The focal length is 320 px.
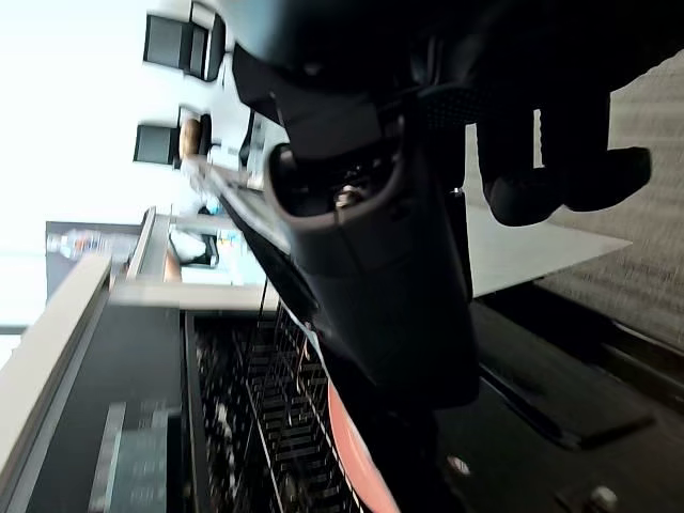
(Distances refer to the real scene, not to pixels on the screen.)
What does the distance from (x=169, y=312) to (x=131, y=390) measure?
168 millimetres

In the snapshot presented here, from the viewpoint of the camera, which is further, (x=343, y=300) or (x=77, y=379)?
(x=77, y=379)

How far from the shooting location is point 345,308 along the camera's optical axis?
0.211 ft

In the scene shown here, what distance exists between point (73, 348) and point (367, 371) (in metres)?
0.425

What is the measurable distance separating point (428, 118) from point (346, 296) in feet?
0.145

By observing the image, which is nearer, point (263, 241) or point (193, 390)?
point (263, 241)

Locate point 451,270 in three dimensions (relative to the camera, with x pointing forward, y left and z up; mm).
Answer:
(65, -21, -2)

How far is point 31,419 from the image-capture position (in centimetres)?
25.1

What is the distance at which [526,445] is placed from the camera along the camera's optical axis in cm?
16.7

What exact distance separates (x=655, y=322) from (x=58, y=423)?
0.829m

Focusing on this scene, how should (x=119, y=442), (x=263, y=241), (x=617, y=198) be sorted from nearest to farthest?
(x=617, y=198)
(x=263, y=241)
(x=119, y=442)

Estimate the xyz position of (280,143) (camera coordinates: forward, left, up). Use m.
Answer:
(0.059, 0.013, 0.021)

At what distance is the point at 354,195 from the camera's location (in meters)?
0.055

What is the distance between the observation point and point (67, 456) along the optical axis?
24.9 cm

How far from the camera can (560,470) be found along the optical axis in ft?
0.516

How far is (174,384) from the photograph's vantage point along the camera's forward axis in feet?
1.224

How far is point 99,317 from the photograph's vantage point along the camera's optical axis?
1.408 feet

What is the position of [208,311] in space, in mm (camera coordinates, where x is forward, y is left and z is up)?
(517, 225, -82)

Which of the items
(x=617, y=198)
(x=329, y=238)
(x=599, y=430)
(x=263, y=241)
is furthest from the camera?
(x=599, y=430)

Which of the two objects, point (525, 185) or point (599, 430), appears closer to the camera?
point (525, 185)

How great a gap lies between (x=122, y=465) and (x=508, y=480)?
11.57 inches

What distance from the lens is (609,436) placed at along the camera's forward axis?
0.184m

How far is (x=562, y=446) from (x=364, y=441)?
0.154 metres
